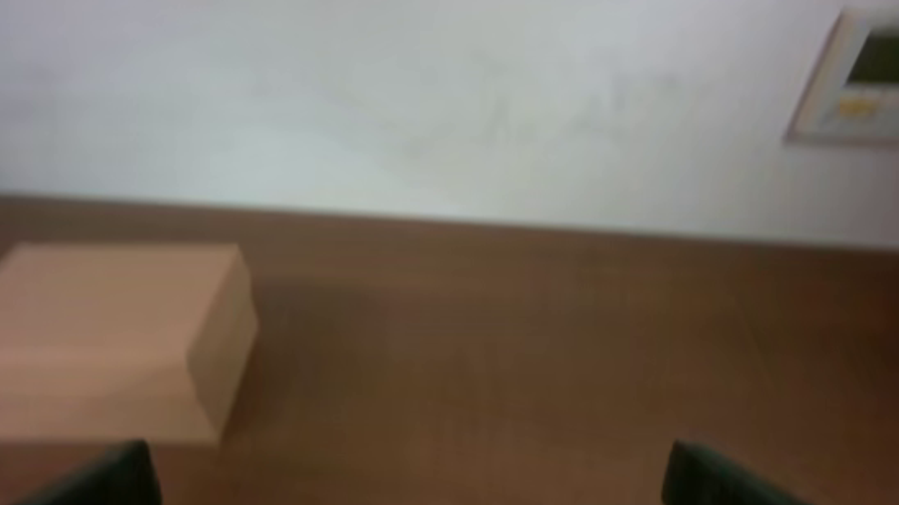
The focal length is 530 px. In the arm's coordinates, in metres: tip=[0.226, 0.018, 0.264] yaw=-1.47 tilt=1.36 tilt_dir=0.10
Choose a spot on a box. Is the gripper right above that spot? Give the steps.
Box: at (89, 346)
Going straight down, the gripper lands: below the image
Error right in the image ≈ -0.226 m
Error up in the image ≈ 0.207 m
Image right, in the arm's axes = (cos(yaw), sin(yaw)) = (cos(-1.47), sin(-1.47)) = (0.101, -0.995)
Image up, in the arm's axes = (-sin(yaw), cos(yaw)) = (0.995, 0.101)
Move = error right × image right + error up × image up = -0.226 × (0.101, -0.995) + 0.207 × (0.995, 0.101) = (0.183, 0.246) m
Target = tip + move = (0.226, 0.018) + (0.183, 0.246) = (0.409, 0.264) m
Length of the move = √(0.183² + 0.246²) = 0.307 m
Lined up (within 0.02 m)? 0.307 ≥ 0.02, so no
